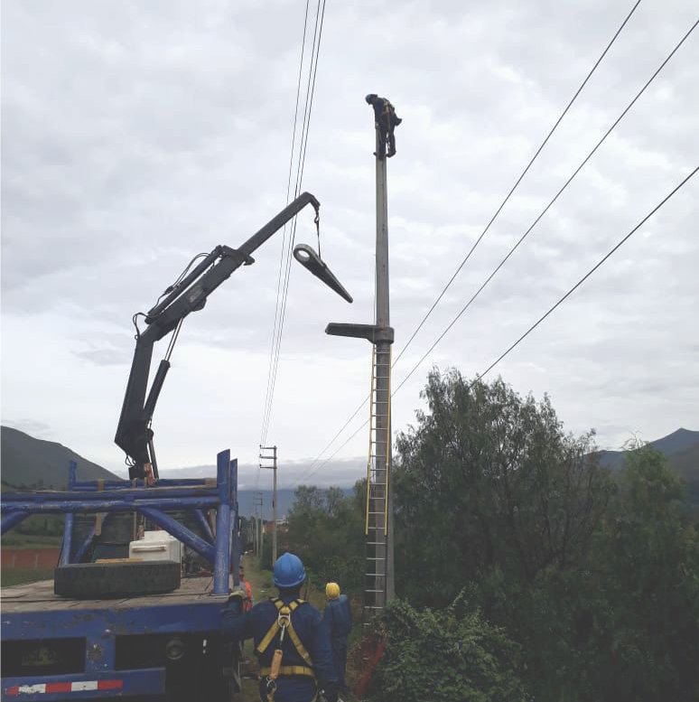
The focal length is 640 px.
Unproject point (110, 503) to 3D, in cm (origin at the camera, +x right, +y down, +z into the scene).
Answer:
(-257, 164, 684)

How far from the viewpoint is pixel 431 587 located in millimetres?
17016

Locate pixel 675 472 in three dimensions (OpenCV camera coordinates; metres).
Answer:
(8.59, 3.21, 16.72)

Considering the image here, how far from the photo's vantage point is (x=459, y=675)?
8.03 meters

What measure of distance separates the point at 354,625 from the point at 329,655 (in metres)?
11.4

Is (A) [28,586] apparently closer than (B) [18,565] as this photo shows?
Yes

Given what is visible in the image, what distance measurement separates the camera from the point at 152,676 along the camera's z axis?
545 centimetres

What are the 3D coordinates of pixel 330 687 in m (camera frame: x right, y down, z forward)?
(-0.12, 2.15, 4.06)

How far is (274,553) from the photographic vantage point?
37.9m

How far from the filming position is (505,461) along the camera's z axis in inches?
708

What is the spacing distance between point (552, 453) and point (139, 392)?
37.5 feet

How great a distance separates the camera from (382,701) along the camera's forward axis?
26.8ft

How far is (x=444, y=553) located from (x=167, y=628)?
42.6ft

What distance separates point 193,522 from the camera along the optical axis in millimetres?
9320

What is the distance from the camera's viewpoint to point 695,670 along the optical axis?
13742 mm

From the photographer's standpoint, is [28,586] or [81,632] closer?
[81,632]

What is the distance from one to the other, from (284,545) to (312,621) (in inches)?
1812

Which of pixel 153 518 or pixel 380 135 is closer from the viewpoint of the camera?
pixel 153 518

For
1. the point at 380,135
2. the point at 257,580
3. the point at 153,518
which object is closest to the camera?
the point at 153,518

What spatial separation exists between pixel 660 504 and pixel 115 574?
13944 mm

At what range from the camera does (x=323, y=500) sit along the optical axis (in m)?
50.8

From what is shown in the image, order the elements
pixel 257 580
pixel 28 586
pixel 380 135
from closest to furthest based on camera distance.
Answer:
pixel 28 586
pixel 380 135
pixel 257 580

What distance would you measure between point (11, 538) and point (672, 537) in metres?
13.6
